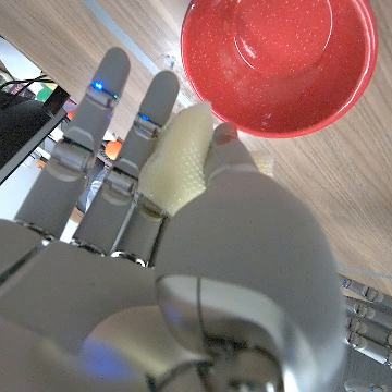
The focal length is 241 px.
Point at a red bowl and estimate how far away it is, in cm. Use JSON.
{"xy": [277, 59], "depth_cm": 25.0}
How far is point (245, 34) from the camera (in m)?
0.24
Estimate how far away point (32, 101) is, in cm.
72.8
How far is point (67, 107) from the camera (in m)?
0.69
